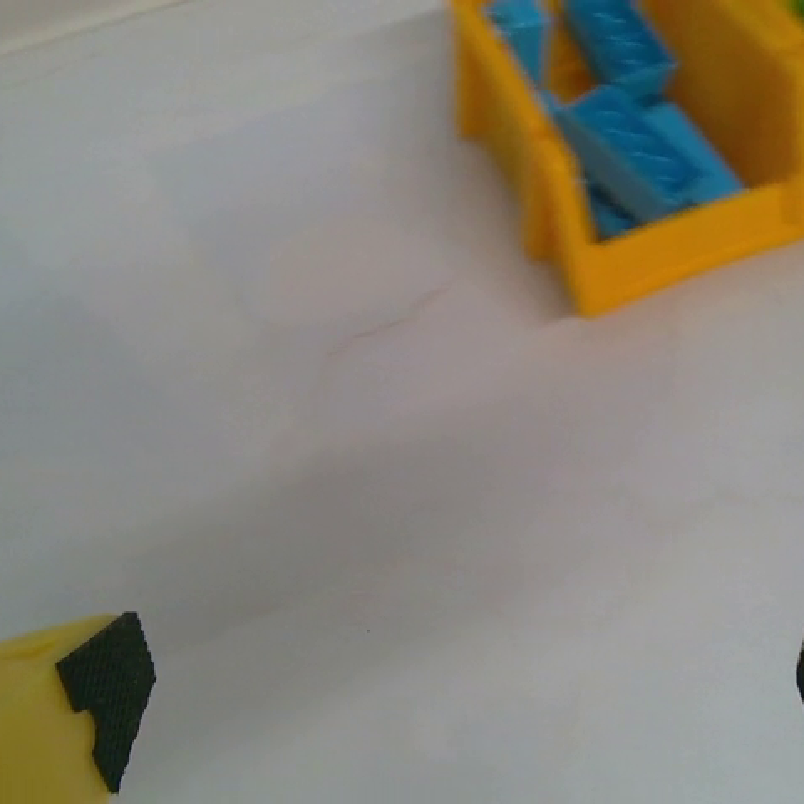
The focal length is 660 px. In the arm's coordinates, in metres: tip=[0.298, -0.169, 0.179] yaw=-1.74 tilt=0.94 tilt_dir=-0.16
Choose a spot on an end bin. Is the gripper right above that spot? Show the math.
End bin: pixel (675, 252)
Going straight down, the gripper lands at: (476, 710)
Error right in the picture ≈ 0.089 m
Error up in the picture ≈ 0.174 m
Picture right, in the arm's axes = (cos(yaw), sin(yaw)) = (cos(-1.74), sin(-1.74)) = (-0.168, -0.986)
Picture up, in the arm's axes = (-sin(yaw), cos(yaw)) = (0.986, -0.168)
Move = error right × picture right + error up × picture up = 0.089 × (-0.168, -0.986) + 0.174 × (0.986, -0.168) = (0.157, -0.117) m
Target = tip + move = (0.298, -0.169) + (0.157, -0.117) = (0.455, -0.286) m
Distance to move = √(0.157² + (-0.117)²) = 0.196 m
Lined up (within 0.02 m)? 0.196 ≥ 0.02, so no
